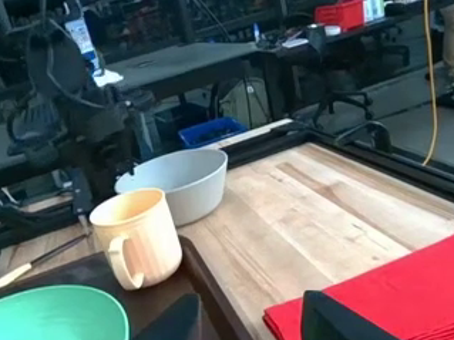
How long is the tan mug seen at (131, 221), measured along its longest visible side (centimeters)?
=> It measures roughly 11.3 centimetres.
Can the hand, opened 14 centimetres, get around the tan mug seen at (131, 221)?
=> yes
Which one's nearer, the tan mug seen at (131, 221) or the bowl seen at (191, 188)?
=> The nearer one is the tan mug.
